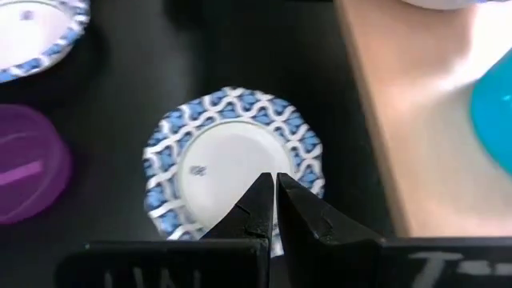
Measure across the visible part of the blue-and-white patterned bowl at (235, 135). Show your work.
Actual span: about 17.3 cm
Opposite edges: (146, 185), (310, 129)
Apparent span = sqrt((310 - 146)^2 + (185 - 129)^2) = 173 px
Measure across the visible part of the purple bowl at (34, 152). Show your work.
Actual span: about 10.1 cm
Opposite edges: (35, 111), (35, 214)
Apparent span = 214 - 111 = 103 px
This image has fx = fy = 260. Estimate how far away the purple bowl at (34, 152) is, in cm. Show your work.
Distance from the camera = focal length * actual span / apparent span = 260 * 10.1 / 103 = 25.5 cm
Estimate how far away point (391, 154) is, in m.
0.163
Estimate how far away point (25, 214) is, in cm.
24.9
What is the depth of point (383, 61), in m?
0.189
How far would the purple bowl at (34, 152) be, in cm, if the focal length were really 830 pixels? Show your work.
Distance from the camera = focal length * actual span / apparent span = 830 * 10.1 / 103 = 81.4 cm
